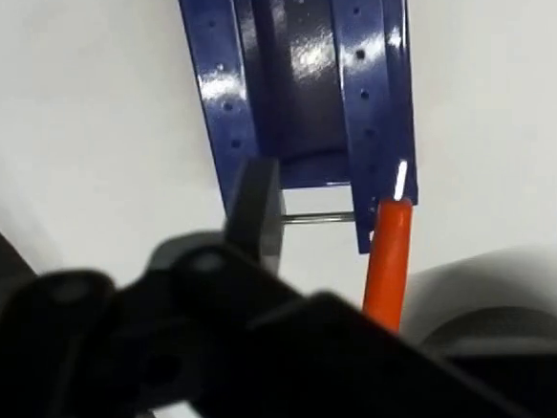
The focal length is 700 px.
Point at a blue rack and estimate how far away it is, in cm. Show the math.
Position in the image: (292, 38)
Edge pixels: (195, 79), (410, 60)
Size in pixels = √((410 - 195)² + (79 - 60)²) = 216 px
Actual size ≈ 11.8 cm
Depth = focal length · actual size / size in pixels = 700 · 11.8 / 216 = 38.2 cm
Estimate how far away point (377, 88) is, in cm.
38.5
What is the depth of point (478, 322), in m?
0.52
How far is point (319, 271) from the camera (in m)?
0.50
